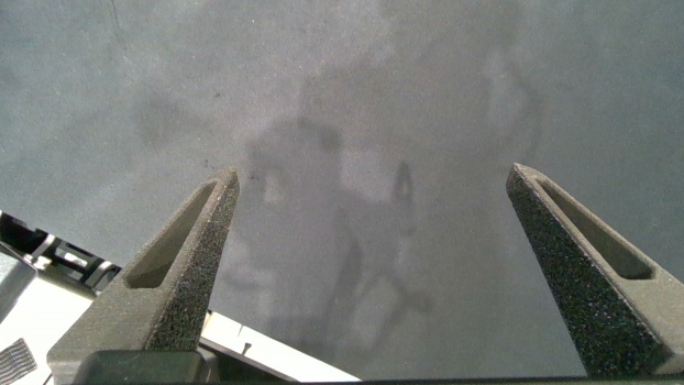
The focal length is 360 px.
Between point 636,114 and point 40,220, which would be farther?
point 636,114

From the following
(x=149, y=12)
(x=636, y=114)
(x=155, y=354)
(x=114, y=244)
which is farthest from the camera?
(x=636, y=114)

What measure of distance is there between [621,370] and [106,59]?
0.287 meters

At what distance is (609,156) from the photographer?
0.906 ft

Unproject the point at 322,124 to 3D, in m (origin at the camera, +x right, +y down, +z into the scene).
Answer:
(-0.013, -0.047, 0.250)

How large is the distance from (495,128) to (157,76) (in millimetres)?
237

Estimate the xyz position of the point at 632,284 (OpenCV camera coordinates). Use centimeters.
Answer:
(6.2, 1.9, 7.5)

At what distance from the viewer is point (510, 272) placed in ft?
0.941

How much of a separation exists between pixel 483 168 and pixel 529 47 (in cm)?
9.1

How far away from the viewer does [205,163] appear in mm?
246

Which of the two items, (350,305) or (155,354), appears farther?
(350,305)

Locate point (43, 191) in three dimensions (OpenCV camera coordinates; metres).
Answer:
(-0.201, 0.000, 0.239)

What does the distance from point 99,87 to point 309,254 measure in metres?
0.179

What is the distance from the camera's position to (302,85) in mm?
243

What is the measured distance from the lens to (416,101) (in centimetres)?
25.3

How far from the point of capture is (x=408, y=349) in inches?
11.47

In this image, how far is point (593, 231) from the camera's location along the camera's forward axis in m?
0.092

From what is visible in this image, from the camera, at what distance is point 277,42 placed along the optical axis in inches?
9.29

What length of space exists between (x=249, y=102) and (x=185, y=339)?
0.188 meters

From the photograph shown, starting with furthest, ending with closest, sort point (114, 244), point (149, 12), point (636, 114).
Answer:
point (636, 114) → point (114, 244) → point (149, 12)

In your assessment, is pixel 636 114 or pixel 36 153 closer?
pixel 36 153

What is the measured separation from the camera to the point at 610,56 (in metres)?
0.261

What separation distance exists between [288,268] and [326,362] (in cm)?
8.7
